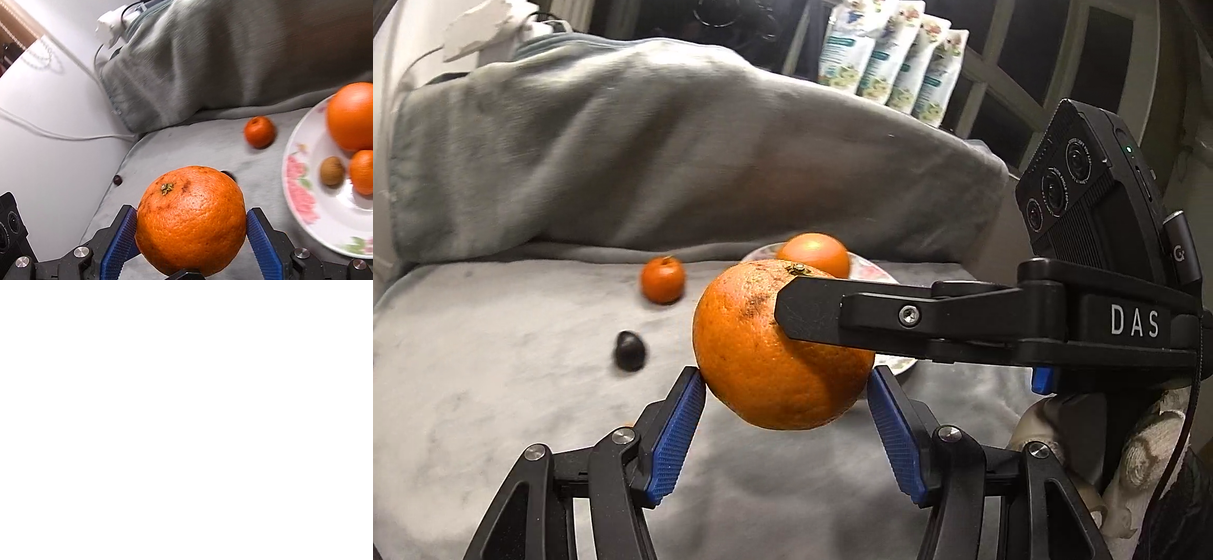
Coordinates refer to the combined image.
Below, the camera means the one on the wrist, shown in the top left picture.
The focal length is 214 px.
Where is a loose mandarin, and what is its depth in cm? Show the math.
Location: (259, 132)
Edge pixels: (248, 121), (271, 144)
Apparent size = sqrt((271 - 248)**2 + (144 - 121)**2) = 33 px
Real size ~ 4.1 cm
Depth = focal length * real size / apparent size = 214 * 4.1 / 33 = 26.6 cm
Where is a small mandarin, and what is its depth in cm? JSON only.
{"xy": [367, 171], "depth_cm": 12.5}
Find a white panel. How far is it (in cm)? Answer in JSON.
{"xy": [14, 144], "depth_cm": 35.0}
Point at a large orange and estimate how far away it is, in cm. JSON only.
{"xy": [191, 221], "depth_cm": 10.2}
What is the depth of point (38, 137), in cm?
39.2
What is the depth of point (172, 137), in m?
0.43
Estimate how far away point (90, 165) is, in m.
0.48
